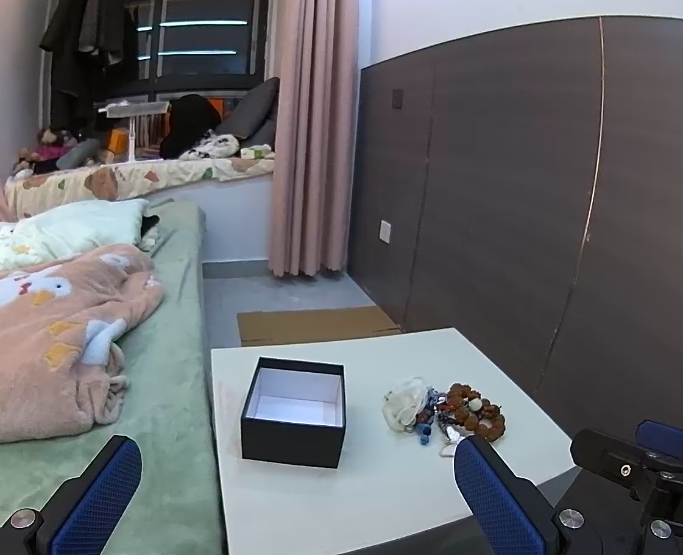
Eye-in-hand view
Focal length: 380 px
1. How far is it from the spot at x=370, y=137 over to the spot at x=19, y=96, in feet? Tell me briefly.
Straight line: 7.2 ft.
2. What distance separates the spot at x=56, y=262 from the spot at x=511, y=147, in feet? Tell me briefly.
Roughly 4.1 ft in a straight line.
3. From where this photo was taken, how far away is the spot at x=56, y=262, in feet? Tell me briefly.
Around 2.4 ft.
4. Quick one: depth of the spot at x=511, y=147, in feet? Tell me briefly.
3.1 ft, roughly.
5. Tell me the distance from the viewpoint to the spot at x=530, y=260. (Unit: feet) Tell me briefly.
Around 3.0 ft.
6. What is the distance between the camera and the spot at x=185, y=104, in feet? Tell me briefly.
6.4 ft or so.
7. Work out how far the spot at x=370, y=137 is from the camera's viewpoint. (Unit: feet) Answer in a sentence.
It's 6.0 ft away.
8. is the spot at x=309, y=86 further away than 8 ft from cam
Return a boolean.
False
